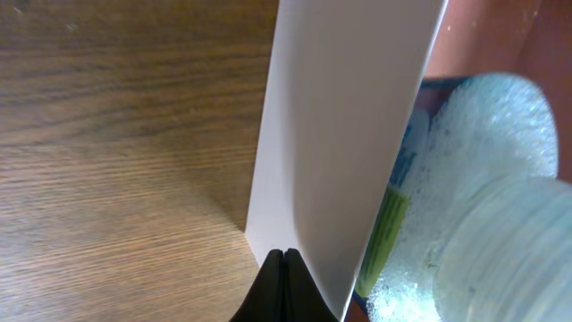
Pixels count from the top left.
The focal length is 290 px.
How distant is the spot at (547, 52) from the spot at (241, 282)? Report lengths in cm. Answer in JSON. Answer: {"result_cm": 26.3}
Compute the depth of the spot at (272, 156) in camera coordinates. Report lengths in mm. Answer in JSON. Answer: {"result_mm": 140}
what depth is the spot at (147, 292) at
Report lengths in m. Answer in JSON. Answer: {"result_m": 0.165}
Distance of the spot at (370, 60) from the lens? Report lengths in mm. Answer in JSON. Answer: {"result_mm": 82}
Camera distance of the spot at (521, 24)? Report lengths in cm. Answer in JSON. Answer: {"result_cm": 20.0}
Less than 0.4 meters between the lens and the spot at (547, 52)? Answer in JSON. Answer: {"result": true}
